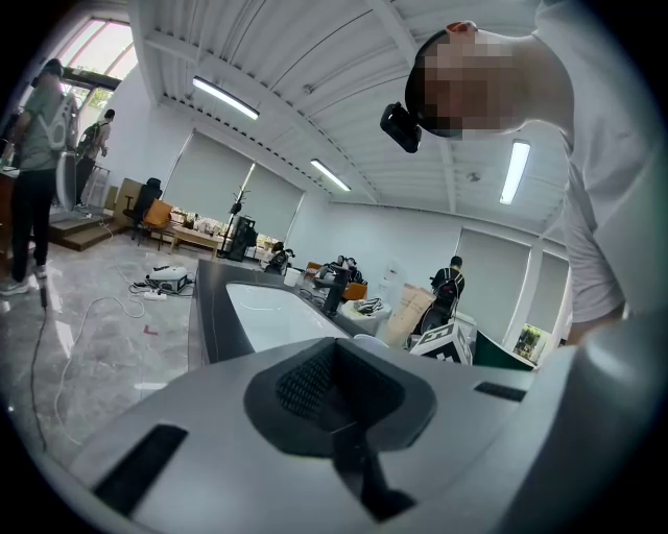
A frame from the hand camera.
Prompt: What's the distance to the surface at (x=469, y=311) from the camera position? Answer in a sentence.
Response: I'd say 2.51 meters.

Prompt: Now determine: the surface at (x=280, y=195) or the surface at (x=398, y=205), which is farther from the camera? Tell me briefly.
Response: the surface at (x=280, y=195)

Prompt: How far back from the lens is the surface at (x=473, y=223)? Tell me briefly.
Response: Estimated at 2.69 meters.

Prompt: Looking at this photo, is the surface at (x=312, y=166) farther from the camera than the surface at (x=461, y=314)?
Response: Yes.

